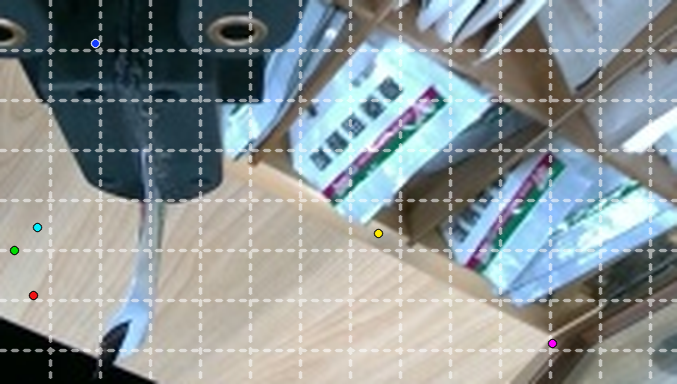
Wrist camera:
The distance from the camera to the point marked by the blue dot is 8.2 cm.
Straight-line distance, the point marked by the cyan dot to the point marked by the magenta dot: 28.5 cm.
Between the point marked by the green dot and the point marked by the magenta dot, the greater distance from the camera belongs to the point marked by the green dot.
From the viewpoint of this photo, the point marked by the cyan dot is 40.2 cm away.
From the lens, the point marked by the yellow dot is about 27.6 cm away.
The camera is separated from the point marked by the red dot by 45.3 cm.
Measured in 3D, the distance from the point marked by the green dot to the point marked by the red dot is 4.8 cm.
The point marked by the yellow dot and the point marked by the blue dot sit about 20.2 cm from each other.
